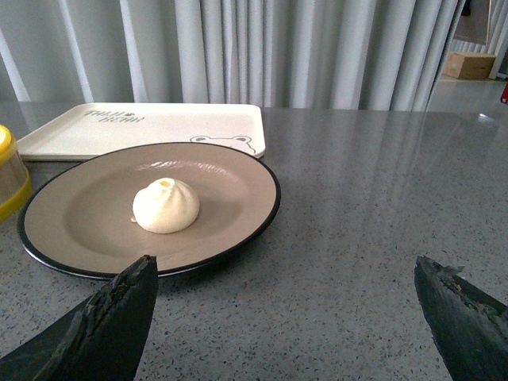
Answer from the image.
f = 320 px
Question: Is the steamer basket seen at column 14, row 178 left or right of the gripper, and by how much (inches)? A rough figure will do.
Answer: Close to 11in to the left.

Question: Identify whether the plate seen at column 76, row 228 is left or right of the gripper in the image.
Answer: My answer: left.

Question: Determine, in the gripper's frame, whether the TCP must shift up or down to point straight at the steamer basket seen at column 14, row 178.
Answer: You'd move down.

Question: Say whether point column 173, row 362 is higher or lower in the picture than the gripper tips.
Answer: Point column 173, row 362 is lower in the picture.

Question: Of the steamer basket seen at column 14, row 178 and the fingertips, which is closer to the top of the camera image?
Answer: The steamer basket seen at column 14, row 178 is closer to the top edge than the fingertips.

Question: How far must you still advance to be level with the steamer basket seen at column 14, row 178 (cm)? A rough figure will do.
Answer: That'd be 23cm.

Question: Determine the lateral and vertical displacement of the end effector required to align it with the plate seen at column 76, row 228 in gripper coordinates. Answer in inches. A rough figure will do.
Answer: Move 6in to the left and 4in down.

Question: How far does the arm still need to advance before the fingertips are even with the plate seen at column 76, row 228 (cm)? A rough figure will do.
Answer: 14cm.

